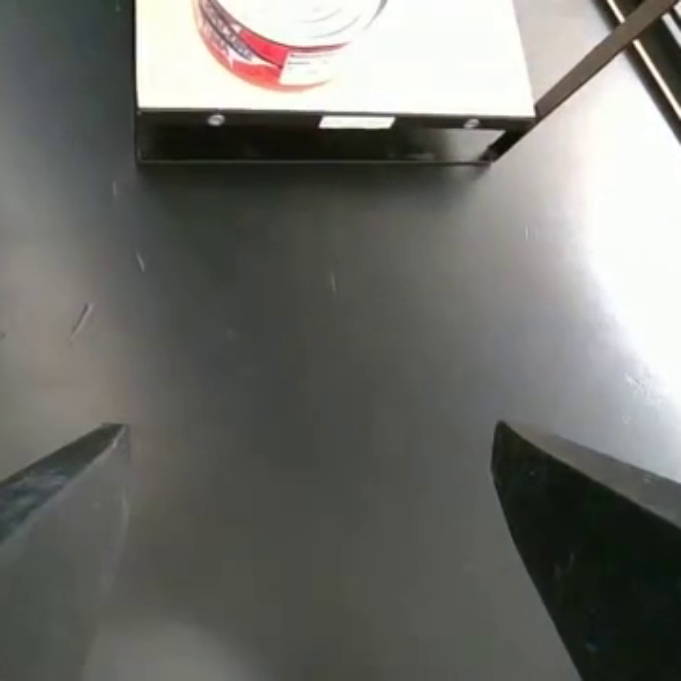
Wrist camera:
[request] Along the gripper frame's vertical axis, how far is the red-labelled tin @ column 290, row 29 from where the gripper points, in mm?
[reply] up: 89 mm
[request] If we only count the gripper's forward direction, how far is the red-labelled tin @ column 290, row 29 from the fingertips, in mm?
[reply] 197 mm
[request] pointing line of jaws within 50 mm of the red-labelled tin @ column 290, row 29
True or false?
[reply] false
